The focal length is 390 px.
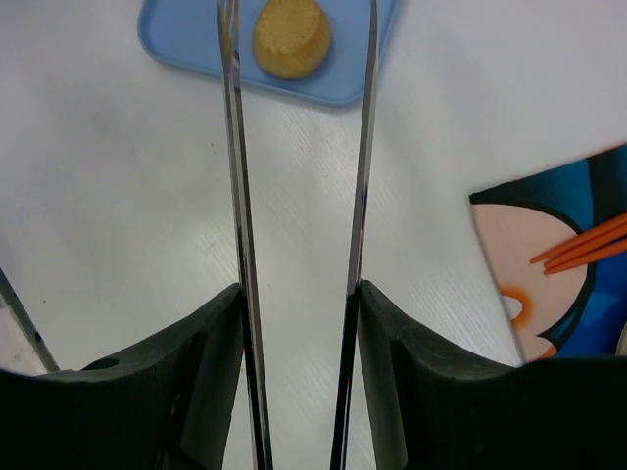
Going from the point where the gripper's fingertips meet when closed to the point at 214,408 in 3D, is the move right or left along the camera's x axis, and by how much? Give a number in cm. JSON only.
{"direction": "left", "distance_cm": 2.1}

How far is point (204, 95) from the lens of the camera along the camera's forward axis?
343 millimetres

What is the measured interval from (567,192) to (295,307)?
9.21 inches

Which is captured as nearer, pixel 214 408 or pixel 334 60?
pixel 214 408

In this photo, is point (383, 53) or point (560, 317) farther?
point (383, 53)

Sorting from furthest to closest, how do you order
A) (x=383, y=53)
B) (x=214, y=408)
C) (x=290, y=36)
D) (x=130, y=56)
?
(x=130, y=56) > (x=383, y=53) > (x=290, y=36) > (x=214, y=408)

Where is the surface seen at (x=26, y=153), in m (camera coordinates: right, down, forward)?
(-0.275, -0.081, 0.364)

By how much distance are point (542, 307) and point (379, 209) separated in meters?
0.147

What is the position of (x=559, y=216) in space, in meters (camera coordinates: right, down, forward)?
(0.189, -0.016, 0.297)

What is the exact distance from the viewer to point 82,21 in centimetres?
36.0

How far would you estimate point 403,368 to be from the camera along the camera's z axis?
72mm

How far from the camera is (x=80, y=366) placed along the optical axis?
0.351 metres

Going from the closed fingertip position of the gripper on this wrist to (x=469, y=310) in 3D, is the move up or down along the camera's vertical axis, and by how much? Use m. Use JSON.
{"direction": "down", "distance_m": 0.039}

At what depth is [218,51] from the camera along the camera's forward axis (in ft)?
1.120

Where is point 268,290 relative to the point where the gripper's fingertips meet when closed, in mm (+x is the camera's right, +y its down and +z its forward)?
(-34, 25, 181)

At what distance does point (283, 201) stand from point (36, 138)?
0.814 ft

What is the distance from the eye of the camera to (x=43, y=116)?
0.363 m

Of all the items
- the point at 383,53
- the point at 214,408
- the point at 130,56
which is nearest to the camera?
the point at 214,408

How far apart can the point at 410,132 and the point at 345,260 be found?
0.118 meters

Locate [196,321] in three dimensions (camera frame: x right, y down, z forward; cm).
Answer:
(-3.1, 2.2, 10.2)

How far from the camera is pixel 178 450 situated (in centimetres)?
7.4

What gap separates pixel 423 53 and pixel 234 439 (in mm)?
363

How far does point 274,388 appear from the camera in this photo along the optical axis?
328 millimetres

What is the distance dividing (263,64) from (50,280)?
0.908 ft

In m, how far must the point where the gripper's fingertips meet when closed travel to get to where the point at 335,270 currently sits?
0.175

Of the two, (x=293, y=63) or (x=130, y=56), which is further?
(x=130, y=56)

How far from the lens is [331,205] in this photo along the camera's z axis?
0.325 metres
